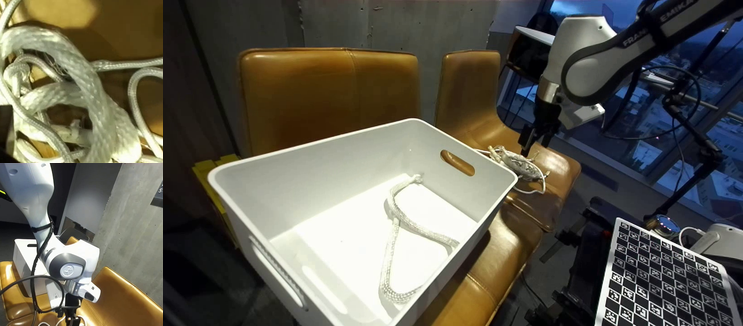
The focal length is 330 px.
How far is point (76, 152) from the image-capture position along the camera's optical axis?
27.6cm

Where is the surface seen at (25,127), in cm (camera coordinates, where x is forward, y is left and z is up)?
(26.9, 4.6, -3.7)

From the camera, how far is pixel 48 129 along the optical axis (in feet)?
0.86

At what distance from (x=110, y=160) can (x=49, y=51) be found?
10.0 cm

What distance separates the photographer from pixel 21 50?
0.857 feet

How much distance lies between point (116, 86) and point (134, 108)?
0.02m

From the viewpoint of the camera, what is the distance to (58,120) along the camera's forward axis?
0.28m

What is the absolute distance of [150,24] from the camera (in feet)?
0.82

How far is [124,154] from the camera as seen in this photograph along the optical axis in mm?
268

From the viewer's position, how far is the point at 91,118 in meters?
0.25

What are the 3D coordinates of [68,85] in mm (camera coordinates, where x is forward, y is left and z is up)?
(259, 10, -3)

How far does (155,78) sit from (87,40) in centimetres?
5.9

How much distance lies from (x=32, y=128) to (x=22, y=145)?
0.02 meters

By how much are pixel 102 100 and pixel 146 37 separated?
0.06 m

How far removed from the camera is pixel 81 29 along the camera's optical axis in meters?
0.26

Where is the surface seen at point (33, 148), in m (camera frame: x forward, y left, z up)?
(0.287, 0.042, -0.058)

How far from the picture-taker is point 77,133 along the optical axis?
10.69 inches

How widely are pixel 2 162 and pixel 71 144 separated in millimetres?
176
